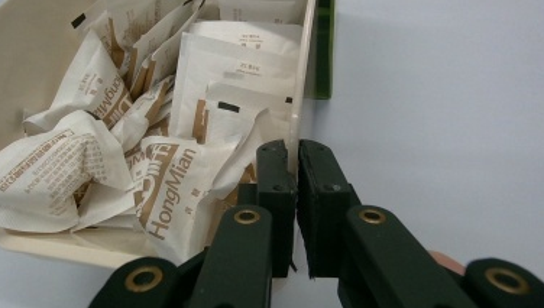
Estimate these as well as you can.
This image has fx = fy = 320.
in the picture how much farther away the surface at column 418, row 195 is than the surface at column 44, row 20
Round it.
0.04 metres
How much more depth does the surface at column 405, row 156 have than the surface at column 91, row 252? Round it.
0.09 metres
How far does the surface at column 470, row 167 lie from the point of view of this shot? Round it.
0.18 metres
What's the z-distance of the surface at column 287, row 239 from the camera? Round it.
0.08 metres
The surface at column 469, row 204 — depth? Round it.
0.17 metres
